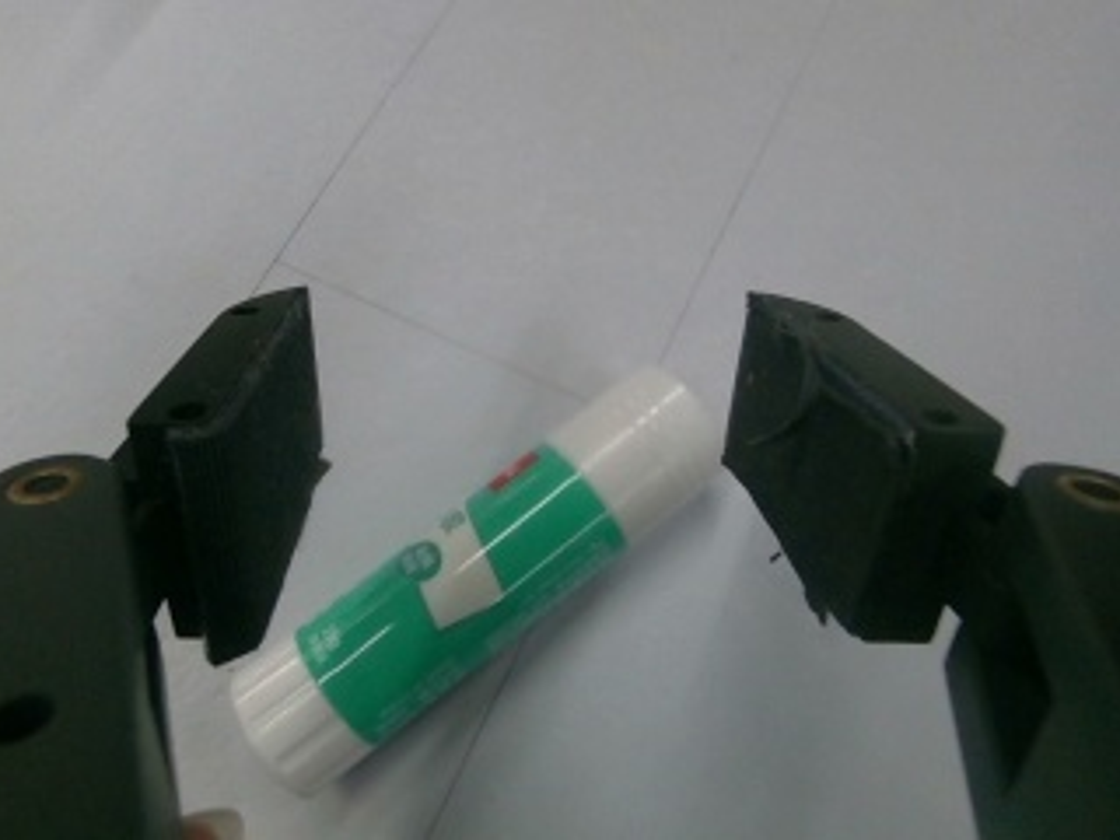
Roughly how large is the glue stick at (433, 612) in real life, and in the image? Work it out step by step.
Physical size ~ 9.6 cm
Edge pixels: (254, 747), (704, 409)
Size in pixels = sqrt((704 - 254)**2 + (747 - 409)**2) = 563 px
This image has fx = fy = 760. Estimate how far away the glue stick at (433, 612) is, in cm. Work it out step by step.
Depth = focal length * physical size / size in pixels = 760 * 9.6 / 563 = 13.0 cm
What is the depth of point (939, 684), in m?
0.138
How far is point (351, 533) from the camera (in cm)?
16.0
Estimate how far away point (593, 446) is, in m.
0.135
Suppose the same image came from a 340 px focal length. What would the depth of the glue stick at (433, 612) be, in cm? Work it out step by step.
Depth = focal length * physical size / size in pixels = 340 * 9.6 / 563 = 5.8 cm
